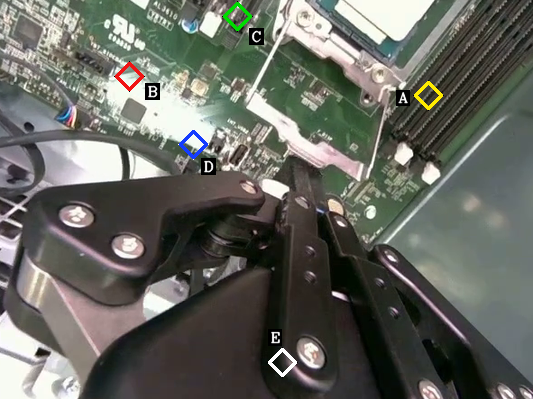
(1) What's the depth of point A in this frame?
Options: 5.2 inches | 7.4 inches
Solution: 7.4 inches
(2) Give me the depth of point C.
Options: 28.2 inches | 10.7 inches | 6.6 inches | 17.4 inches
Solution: 6.6 inches
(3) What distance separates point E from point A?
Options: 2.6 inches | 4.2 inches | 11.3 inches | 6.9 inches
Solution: 6.9 inches
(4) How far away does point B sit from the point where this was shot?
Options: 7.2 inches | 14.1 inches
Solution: 7.2 inches
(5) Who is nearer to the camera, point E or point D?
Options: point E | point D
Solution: point E
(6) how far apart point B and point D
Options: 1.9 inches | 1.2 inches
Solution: 1.9 inches
